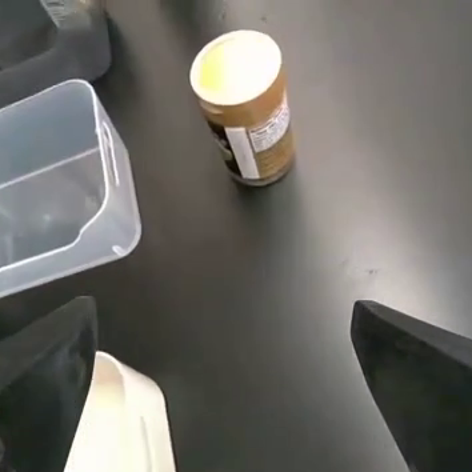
measured fingertip distance to the cream-lidded jar	194 millimeters.
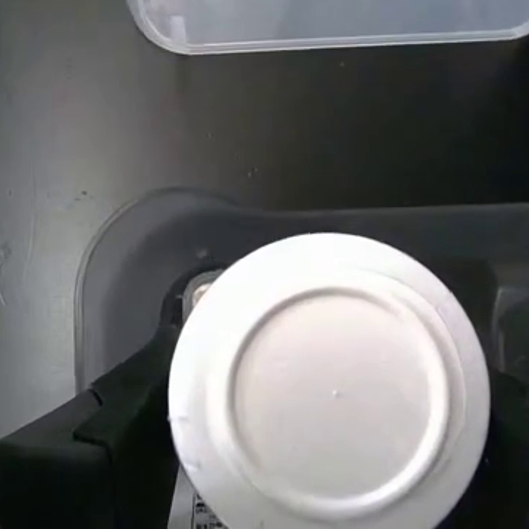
measured fingertip distance to the white-capped spice jar near (329, 397)	44 millimeters.
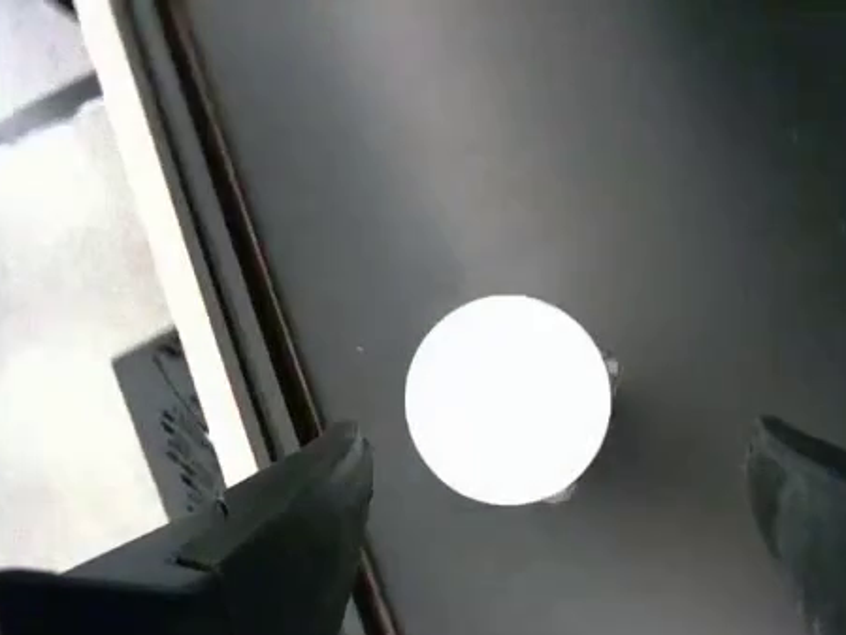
measured fingertip distance to the round white cap near (507, 400)	24 millimeters.
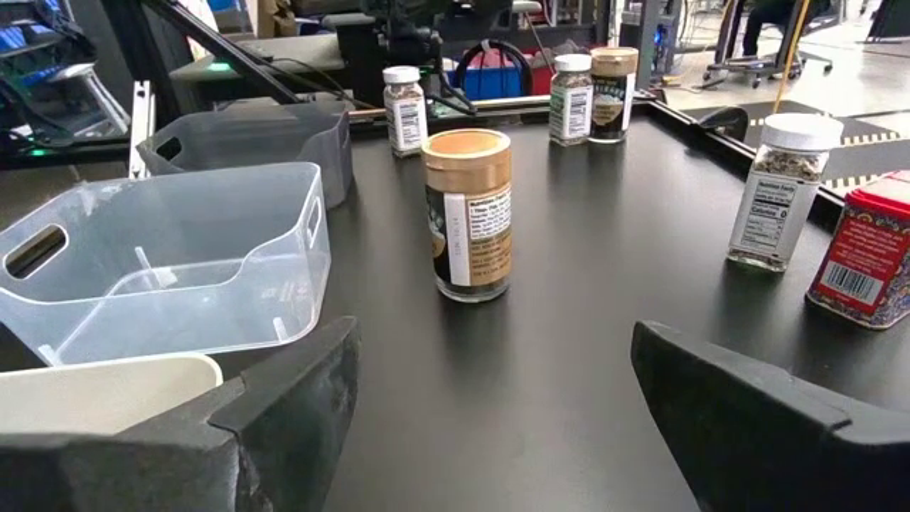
measured fingertip distance to the pale label	201 millimeters.
